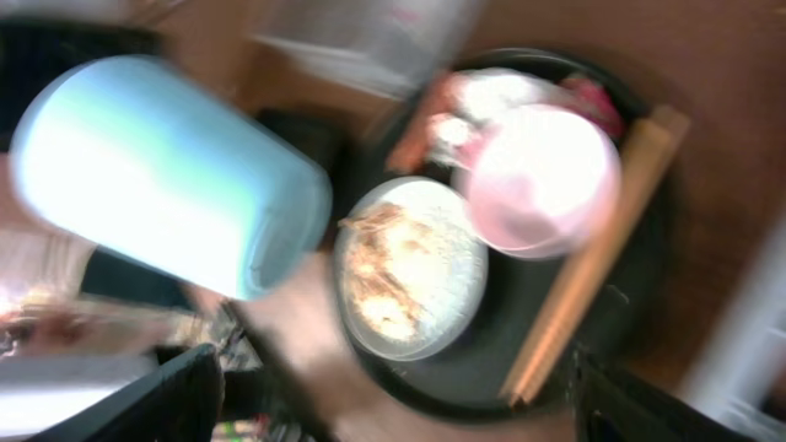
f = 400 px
The gap between the jaw tips and the chopstick near 658,133 is about 0.286 m.
